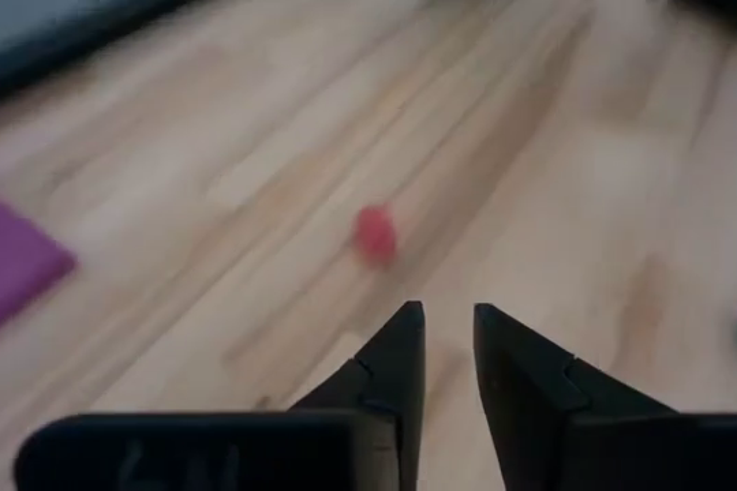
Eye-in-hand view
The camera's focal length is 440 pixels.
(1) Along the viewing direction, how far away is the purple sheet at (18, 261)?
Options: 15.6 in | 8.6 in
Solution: 8.6 in
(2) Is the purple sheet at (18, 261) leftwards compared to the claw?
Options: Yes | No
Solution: Yes
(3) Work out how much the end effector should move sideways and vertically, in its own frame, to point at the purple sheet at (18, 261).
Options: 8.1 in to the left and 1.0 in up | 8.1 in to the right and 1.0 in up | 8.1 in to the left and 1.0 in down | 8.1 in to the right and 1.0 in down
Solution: 8.1 in to the left and 1.0 in down
